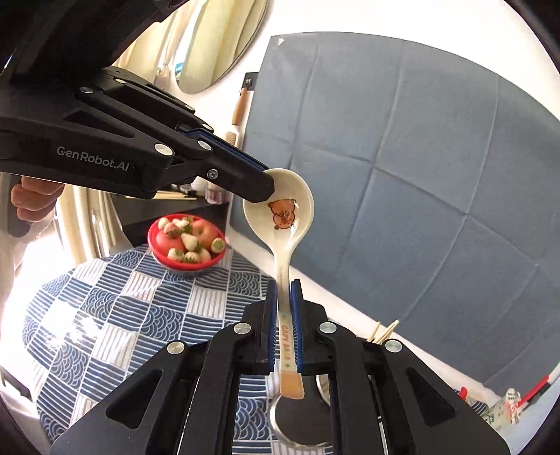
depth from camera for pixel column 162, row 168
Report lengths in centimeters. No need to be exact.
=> 6 centimeters.
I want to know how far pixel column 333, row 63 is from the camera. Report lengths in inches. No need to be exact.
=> 14 inches.
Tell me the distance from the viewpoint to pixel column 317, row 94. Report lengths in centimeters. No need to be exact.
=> 40 centimeters.
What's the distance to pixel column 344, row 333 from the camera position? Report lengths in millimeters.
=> 74 millimeters.
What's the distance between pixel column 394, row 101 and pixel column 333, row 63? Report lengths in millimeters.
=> 166 millimeters.
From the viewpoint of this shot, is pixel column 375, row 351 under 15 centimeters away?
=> Yes.
